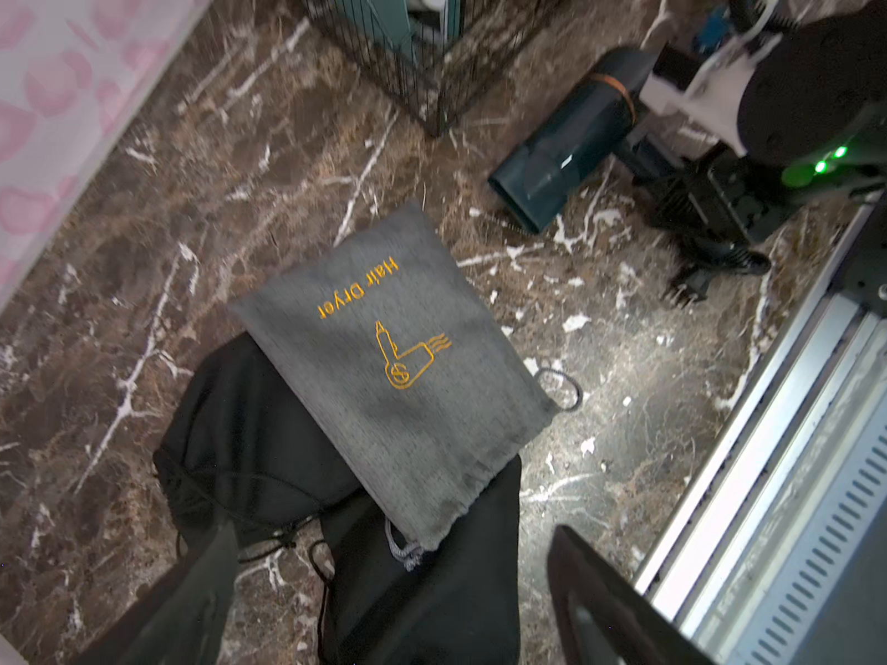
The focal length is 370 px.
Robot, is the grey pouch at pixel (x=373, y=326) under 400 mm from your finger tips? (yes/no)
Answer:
Yes
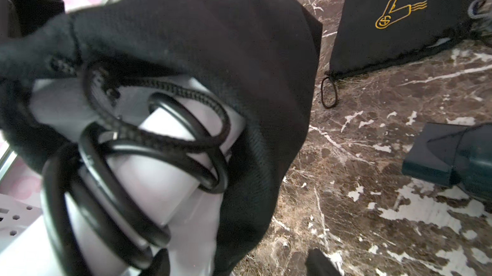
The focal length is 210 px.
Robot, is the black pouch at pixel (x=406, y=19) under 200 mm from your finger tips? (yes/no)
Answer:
No
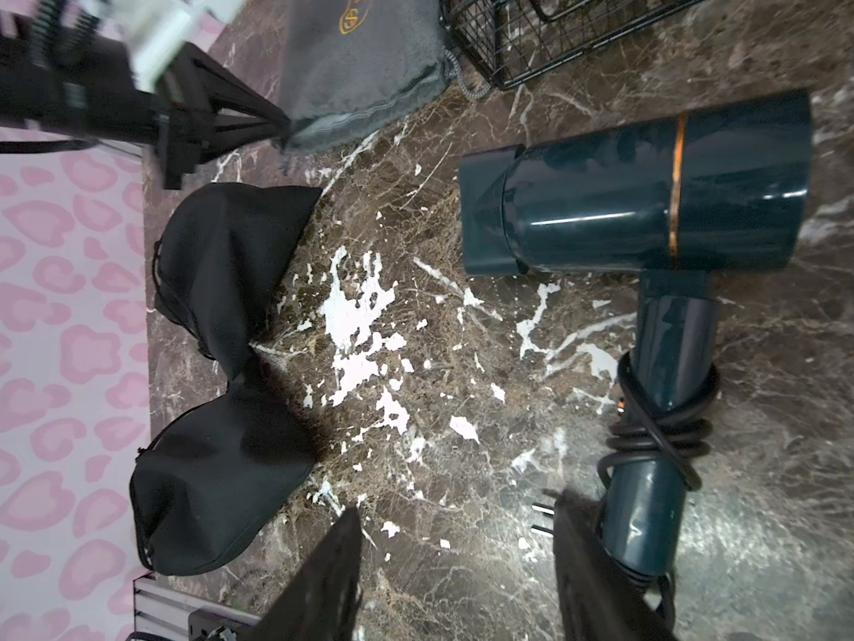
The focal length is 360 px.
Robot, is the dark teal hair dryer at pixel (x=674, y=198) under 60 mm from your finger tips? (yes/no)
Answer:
No
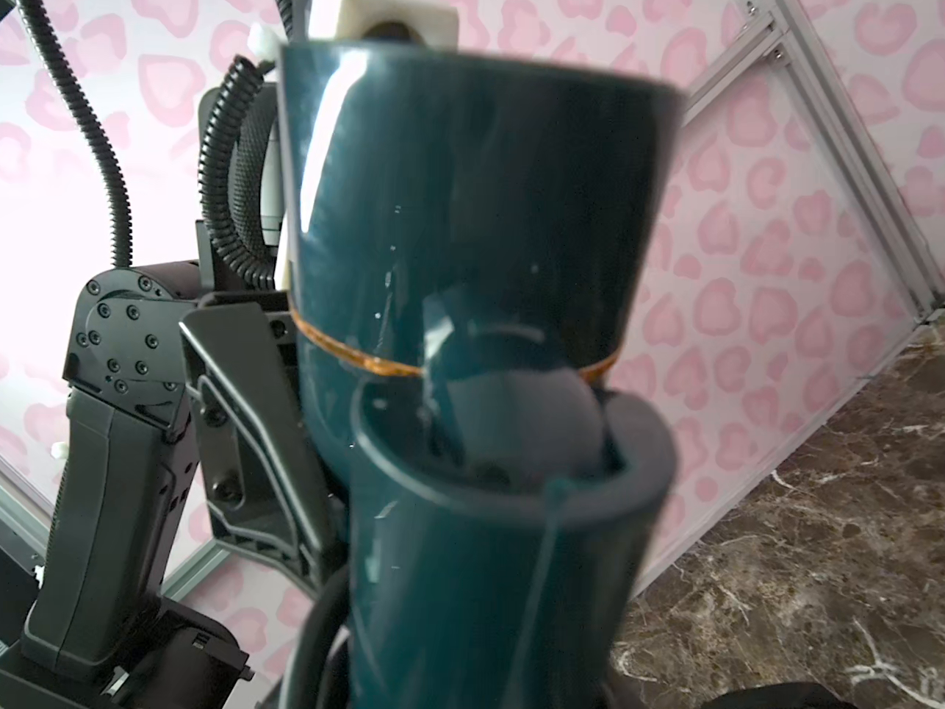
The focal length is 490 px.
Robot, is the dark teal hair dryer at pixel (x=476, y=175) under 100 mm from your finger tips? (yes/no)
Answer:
Yes
